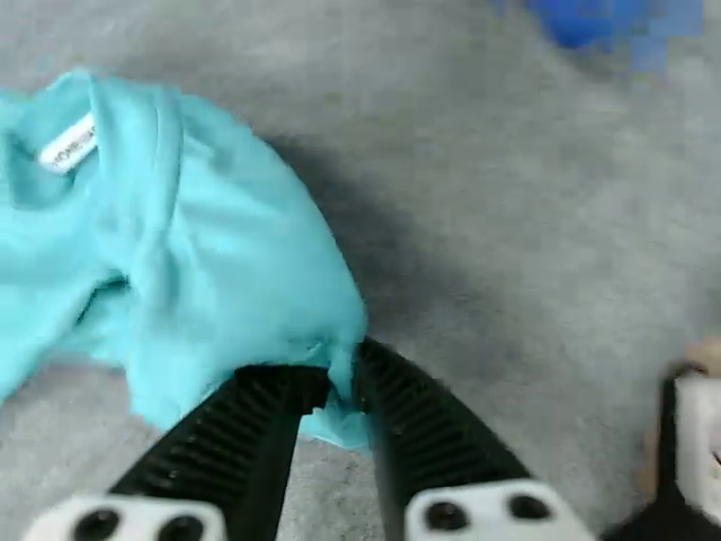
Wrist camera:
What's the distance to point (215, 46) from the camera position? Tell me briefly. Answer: Point (215, 46) sits 23.9 cm from the camera.
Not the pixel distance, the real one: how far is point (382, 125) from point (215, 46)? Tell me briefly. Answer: Point (215, 46) lies at a distance from point (382, 125) of about 8.6 cm.
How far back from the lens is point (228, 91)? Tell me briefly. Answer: The camera is separated from point (228, 91) by 23.9 cm.
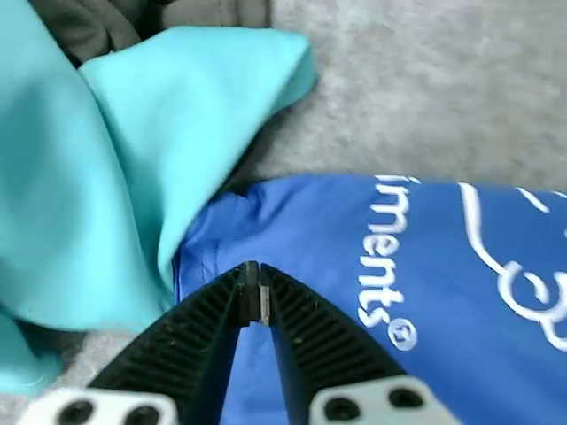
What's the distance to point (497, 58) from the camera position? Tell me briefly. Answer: Point (497, 58) sits 16.7 cm from the camera.
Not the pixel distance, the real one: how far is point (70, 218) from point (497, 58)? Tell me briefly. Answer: Point (497, 58) lies at a distance from point (70, 218) of about 18.1 cm.
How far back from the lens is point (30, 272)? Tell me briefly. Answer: The camera is separated from point (30, 272) by 15.1 cm.
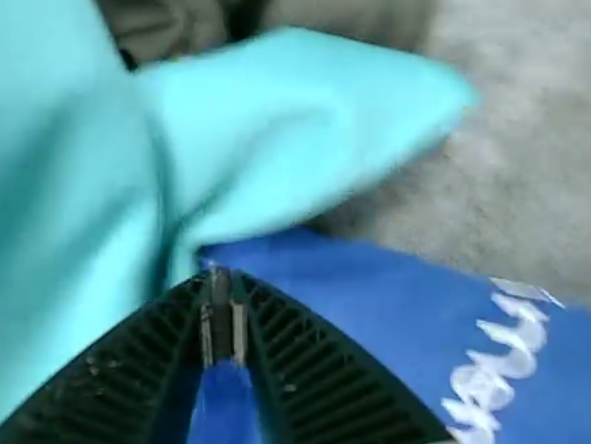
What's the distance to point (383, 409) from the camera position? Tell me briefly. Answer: Point (383, 409) sits 9.1 cm from the camera.
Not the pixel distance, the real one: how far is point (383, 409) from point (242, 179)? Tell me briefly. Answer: Point (242, 179) lies at a distance from point (383, 409) of about 6.9 cm.
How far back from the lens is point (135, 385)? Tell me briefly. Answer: The camera is separated from point (135, 385) by 9.4 cm.
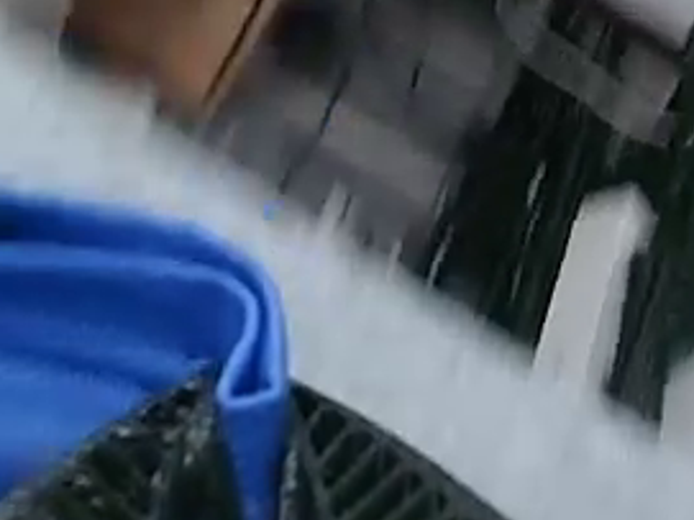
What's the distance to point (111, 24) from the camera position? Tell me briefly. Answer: Point (111, 24) sits 114.0 cm from the camera.
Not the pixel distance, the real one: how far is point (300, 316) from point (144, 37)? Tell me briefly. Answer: Point (144, 37) lies at a distance from point (300, 316) of about 81.4 cm.
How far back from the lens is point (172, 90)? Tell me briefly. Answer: The camera is separated from point (172, 90) by 119.3 cm.
